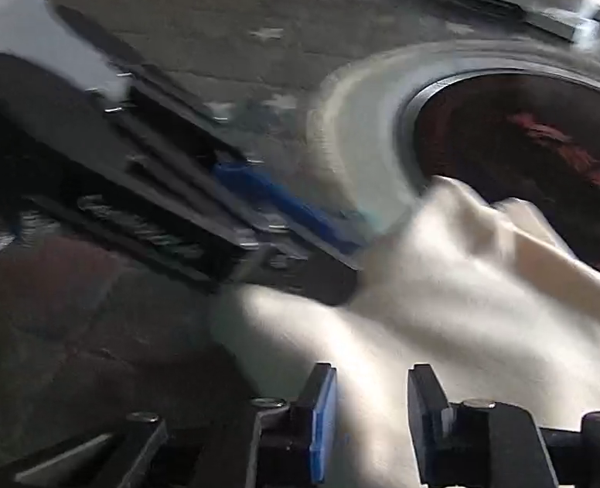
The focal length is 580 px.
Operator: depth from camera for the point at (x=536, y=188)
Robot: Roughly 12.0 inches from the viewpoint.
Operator: What's the depth of the point at (x=512, y=368) in this frame?
Robot: Roughly 7.5 inches from the viewpoint.
Operator: Is it the point at (x=493, y=420) or the point at (x=591, y=280) that's closer to the camera?
Robot: The point at (x=493, y=420), by the look of it.
